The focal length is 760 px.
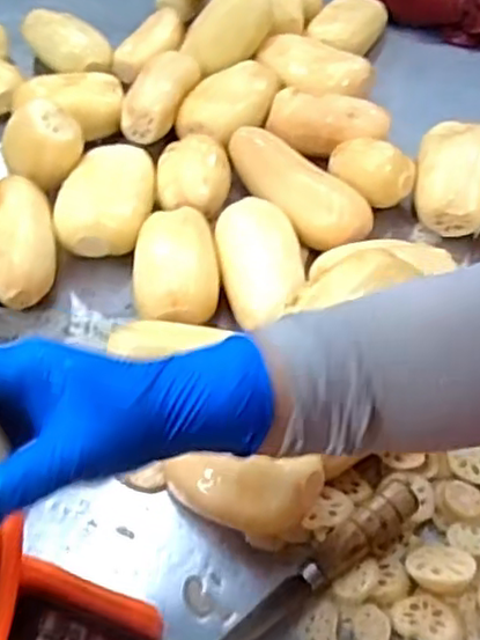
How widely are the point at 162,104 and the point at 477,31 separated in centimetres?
43.1

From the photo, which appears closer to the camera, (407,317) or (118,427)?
(118,427)

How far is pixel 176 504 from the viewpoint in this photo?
572 millimetres

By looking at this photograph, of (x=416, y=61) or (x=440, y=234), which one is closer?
(x=440, y=234)

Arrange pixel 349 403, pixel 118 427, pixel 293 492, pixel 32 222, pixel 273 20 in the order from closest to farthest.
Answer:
1. pixel 118 427
2. pixel 349 403
3. pixel 293 492
4. pixel 32 222
5. pixel 273 20

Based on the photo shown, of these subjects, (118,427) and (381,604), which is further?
(381,604)

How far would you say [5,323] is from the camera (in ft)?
2.228

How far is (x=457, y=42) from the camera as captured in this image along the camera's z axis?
0.936m

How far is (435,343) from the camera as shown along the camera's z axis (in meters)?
0.389

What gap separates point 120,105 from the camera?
2.683 ft

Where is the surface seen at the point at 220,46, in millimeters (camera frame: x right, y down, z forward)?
(-22, -309, 838)

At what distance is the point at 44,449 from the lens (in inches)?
13.42

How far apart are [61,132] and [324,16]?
389 mm

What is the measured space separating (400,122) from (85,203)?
0.447 metres

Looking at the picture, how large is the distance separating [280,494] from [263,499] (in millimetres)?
12

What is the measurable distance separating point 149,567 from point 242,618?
0.075 metres

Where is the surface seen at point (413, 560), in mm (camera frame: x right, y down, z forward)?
(116, 161, 532)

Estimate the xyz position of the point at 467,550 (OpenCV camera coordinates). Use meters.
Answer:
(0.156, 0.157, 0.543)

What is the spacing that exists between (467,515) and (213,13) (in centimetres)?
58.4

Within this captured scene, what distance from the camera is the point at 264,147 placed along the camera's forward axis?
737mm

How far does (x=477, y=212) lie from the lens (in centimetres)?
70.4

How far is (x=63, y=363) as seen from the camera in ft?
1.199

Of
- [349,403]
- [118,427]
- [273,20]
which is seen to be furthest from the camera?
[273,20]
